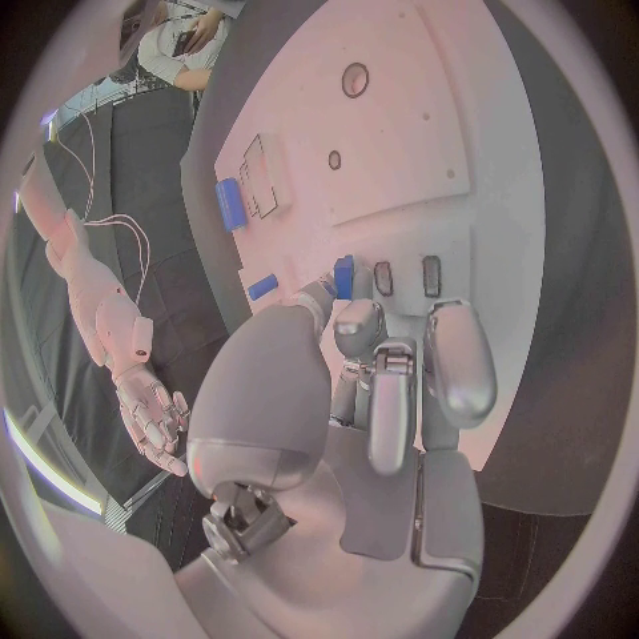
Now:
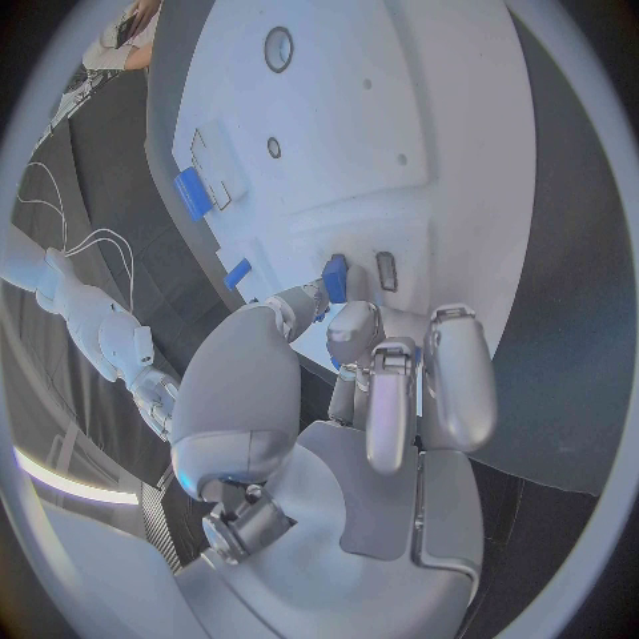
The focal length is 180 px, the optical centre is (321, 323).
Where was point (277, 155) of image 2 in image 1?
[336, 166]
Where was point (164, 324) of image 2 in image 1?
[163, 343]
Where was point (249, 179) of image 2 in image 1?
[297, 191]
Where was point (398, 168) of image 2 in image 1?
[447, 180]
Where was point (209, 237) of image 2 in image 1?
[233, 256]
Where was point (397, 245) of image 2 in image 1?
[443, 249]
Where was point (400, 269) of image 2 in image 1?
[444, 274]
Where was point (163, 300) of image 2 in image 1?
[167, 318]
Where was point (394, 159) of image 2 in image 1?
[444, 172]
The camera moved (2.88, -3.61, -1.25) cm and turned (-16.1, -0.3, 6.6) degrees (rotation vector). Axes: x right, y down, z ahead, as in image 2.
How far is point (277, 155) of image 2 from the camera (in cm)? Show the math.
Match in image 1: (336, 166)
Lens distortion: too large to triangulate
Depth by eye ≈ 10.0 cm
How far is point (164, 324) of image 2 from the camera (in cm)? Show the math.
Match in image 1: (163, 343)
Lens distortion: too large to triangulate
Depth by eye ≈ 80.1 cm
